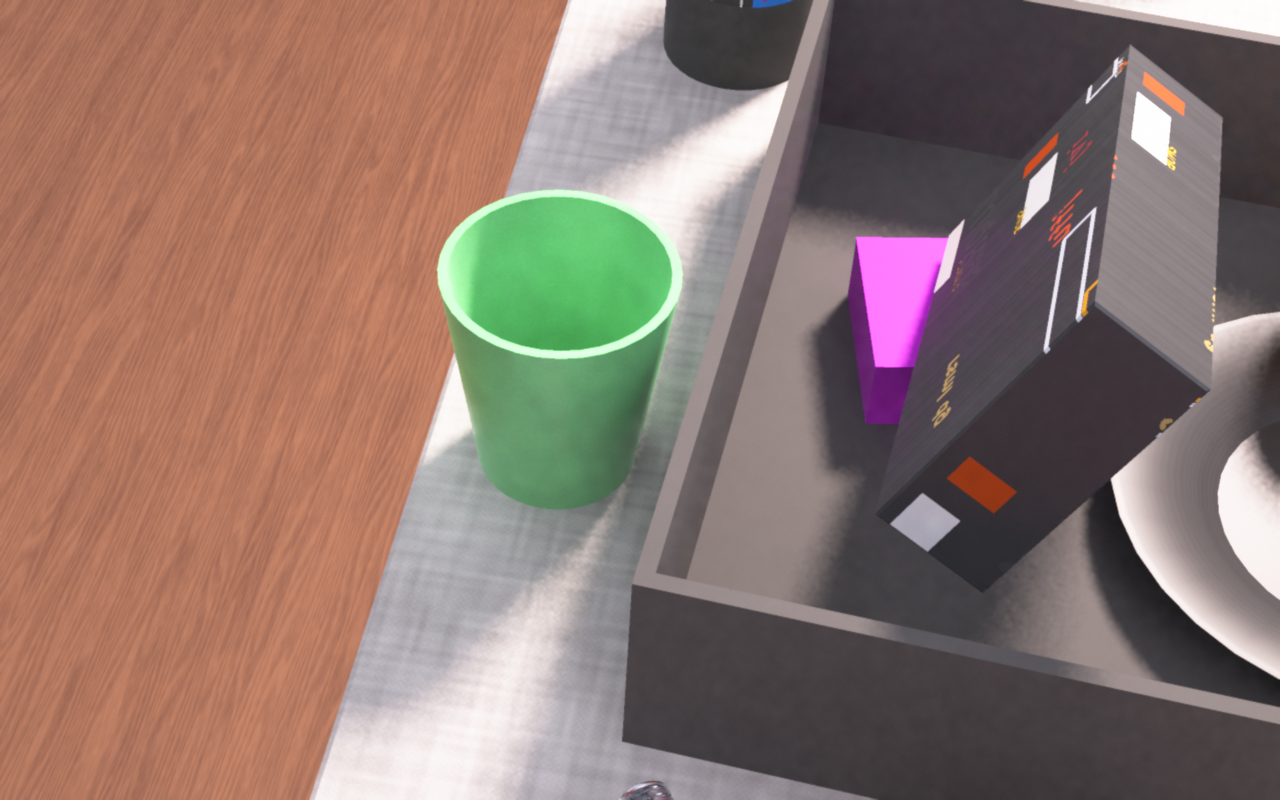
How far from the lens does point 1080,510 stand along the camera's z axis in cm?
68.8

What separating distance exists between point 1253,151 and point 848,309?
0.17 meters

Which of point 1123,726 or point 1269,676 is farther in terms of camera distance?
point 1269,676

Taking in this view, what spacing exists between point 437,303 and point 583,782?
4.679 feet

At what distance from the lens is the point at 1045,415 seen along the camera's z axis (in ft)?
1.82

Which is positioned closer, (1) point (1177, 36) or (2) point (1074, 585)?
(2) point (1074, 585)

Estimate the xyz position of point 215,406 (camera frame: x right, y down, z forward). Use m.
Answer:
(-0.384, 0.006, 1.911)

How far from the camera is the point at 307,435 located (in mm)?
1892

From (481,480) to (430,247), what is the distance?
139.6 cm

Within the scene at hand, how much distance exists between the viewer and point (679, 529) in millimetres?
611

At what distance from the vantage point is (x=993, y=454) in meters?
0.57

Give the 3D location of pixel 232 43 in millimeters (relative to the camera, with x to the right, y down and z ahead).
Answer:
(-438, -383, 2273)

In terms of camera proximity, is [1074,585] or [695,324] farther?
[695,324]

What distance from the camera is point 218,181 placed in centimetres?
212.0

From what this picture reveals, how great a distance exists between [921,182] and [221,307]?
4.270 ft

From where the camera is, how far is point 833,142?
81.1 cm

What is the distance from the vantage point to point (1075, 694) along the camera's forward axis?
1.828 ft
